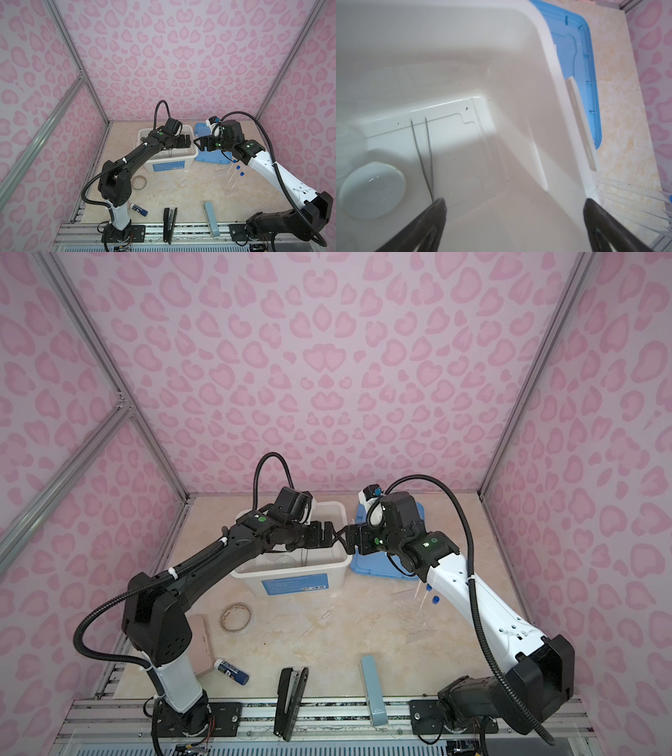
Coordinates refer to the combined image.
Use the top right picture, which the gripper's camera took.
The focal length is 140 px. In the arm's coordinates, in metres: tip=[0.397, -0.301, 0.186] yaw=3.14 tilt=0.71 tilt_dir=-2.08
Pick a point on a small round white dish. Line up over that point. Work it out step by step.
Small round white dish: pixel (372, 189)
Spot straight below the gripper: (474, 170)
Gap right in the picture ≈ -0.133 m
Gap up in the picture ≈ -0.015 m
Picture right, in the arm's axes = (cos(yaw), sin(yaw)) = (cos(3.14), sin(3.14)) = (-1.000, 0.002)
Picture up, in the arm's axes = (-sin(yaw), cos(yaw)) = (-0.002, -1.000)
Move = gap right * picture right + gap up * picture up = -0.133 * (-1.000, 0.002) + (-0.015) * (-0.002, -1.000) = (0.133, 0.015) m
Target = tip + move = (0.397, -0.301) + (0.133, 0.015) = (0.530, -0.286) m
Distance to move = sqrt(0.133^2 + 0.015^2) = 0.134 m
Lined up before the move (within 0.02 m)? 0.134 >= 0.02, so no
